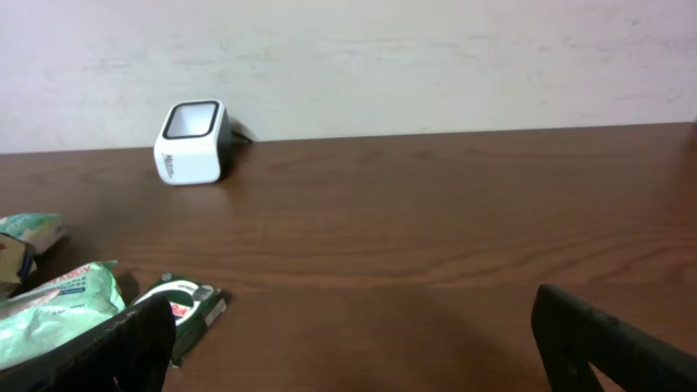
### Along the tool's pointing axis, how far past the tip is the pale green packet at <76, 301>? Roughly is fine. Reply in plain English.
Around 146 mm to go.

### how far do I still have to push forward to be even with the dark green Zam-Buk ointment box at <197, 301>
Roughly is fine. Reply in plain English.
Looks like 150 mm.

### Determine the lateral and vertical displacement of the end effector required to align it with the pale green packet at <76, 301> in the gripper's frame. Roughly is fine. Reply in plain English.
The sideways and vertical offset from the gripper's axis to the pale green packet at <76, 301> is 216 mm to the left and 123 mm down.

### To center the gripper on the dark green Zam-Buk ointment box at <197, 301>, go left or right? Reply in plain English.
Left for the dark green Zam-Buk ointment box at <197, 301>.

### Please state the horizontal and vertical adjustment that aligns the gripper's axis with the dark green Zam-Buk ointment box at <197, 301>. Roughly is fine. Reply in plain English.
The in-plane displacement from the gripper axis to the dark green Zam-Buk ointment box at <197, 301> amounts to 120 mm to the left and 125 mm down.

